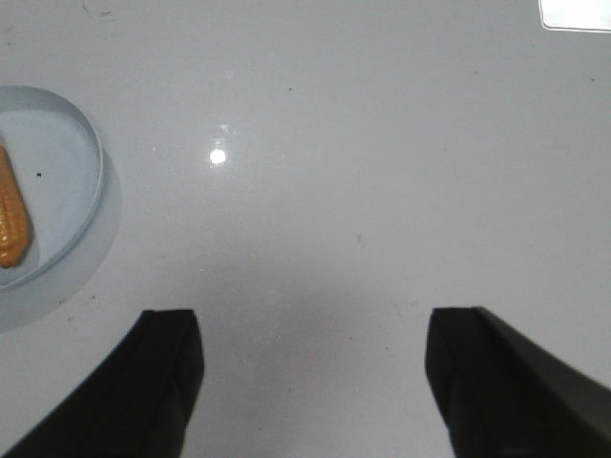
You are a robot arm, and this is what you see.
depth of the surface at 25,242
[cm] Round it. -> The surface at 25,242 sits about 35 centimeters away.
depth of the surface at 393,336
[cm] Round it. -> The surface at 393,336 sits about 33 centimeters away.
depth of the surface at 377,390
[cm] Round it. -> The surface at 377,390 sits about 32 centimeters away.
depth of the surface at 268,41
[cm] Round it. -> The surface at 268,41 sits about 44 centimeters away.
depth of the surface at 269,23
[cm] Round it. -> The surface at 269,23 sits about 44 centimeters away.
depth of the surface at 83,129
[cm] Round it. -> The surface at 83,129 sits about 40 centimeters away.
